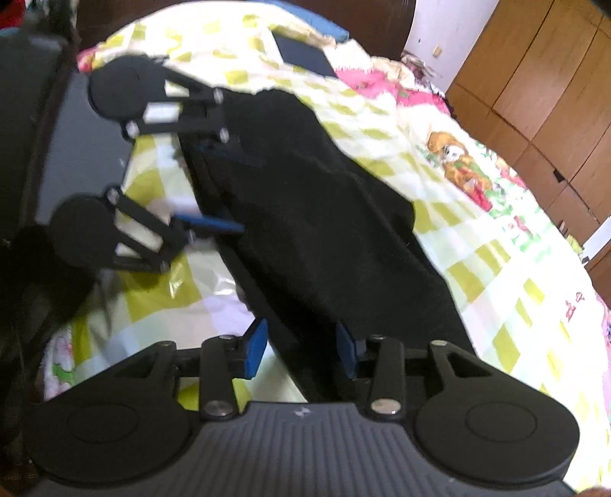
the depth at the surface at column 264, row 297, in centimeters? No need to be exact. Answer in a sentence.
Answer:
From where the picture was taken, the surface at column 264, row 297 is about 21 cm away.
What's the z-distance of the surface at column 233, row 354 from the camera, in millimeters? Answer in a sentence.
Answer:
The estimated depth of the surface at column 233, row 354 from the camera is 92 mm.
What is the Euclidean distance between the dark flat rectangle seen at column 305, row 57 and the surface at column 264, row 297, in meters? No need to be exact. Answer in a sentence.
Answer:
As the crow flies, the dark flat rectangle seen at column 305, row 57 to the surface at column 264, row 297 is 0.84 m.
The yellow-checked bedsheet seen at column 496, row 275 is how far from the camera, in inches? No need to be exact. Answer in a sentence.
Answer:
From the viewpoint of this photo, the yellow-checked bedsheet seen at column 496, row 275 is 15 in away.
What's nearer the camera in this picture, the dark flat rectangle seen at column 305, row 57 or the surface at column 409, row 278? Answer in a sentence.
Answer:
Weighing the dark flat rectangle seen at column 305, row 57 against the surface at column 409, row 278 for camera distance, the nearer is the surface at column 409, row 278.
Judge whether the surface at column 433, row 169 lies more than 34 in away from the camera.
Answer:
no
